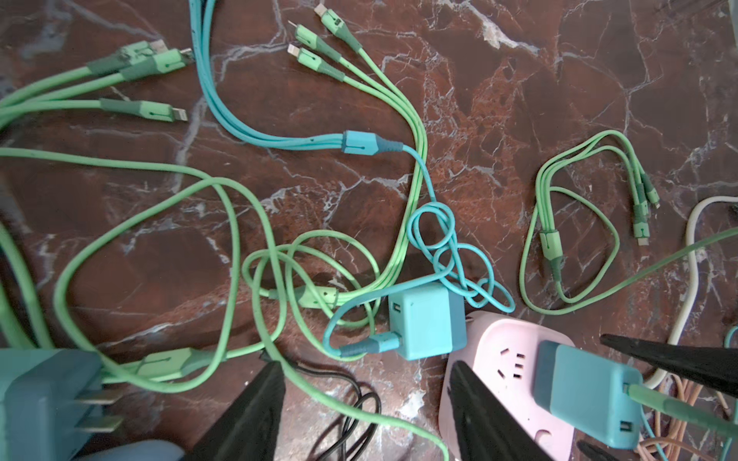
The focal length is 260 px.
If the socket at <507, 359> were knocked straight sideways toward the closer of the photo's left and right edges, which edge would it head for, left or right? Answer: Right
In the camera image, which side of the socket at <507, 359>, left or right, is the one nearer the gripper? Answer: Left
